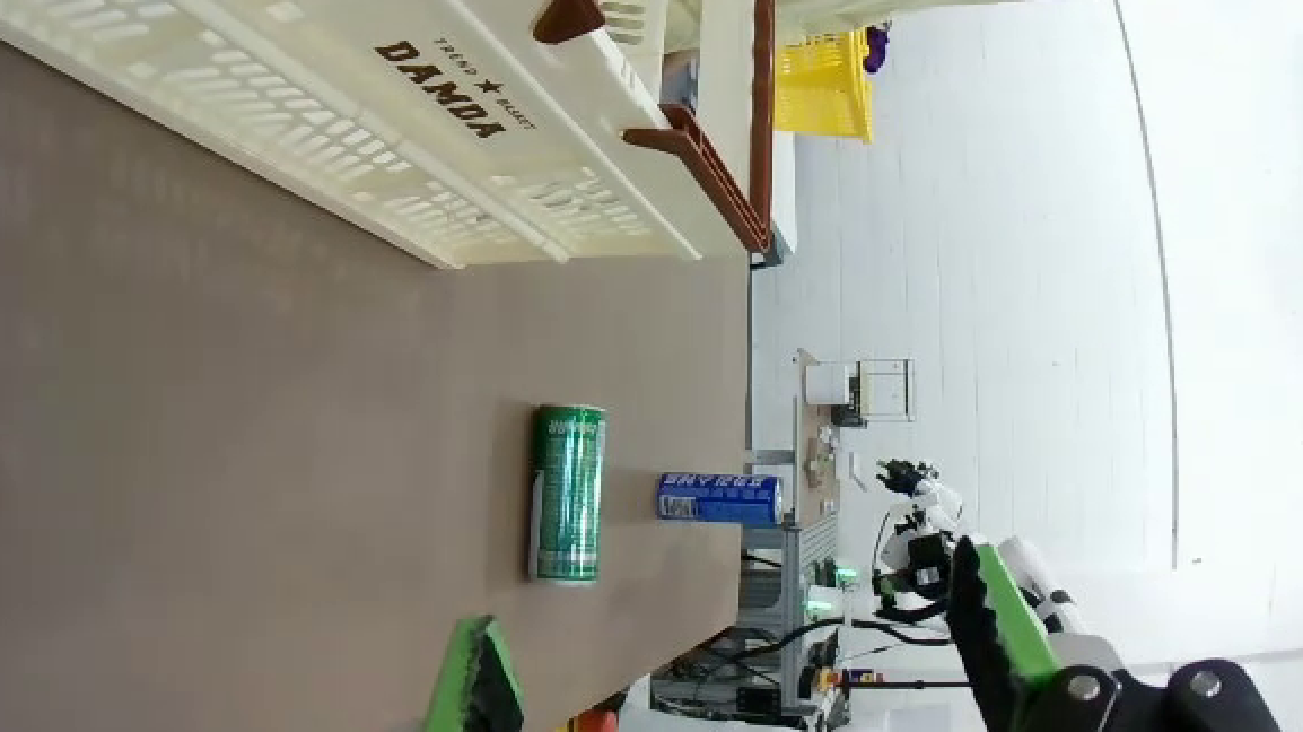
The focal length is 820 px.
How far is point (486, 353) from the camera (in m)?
0.543
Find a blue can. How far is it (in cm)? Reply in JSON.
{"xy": [746, 500], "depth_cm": 83.3}
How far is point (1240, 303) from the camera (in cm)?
356.7
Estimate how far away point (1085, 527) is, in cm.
383.7
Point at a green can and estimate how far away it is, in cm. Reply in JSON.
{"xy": [570, 437], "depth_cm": 58.5}
